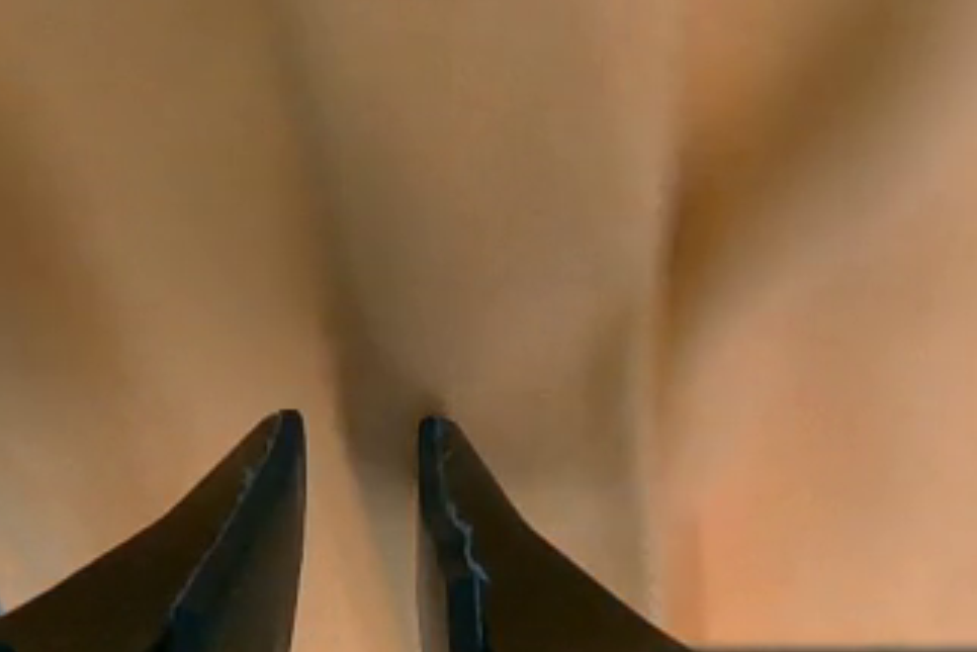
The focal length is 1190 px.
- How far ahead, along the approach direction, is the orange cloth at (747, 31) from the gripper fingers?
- 2.2 cm
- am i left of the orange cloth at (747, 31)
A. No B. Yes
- B.
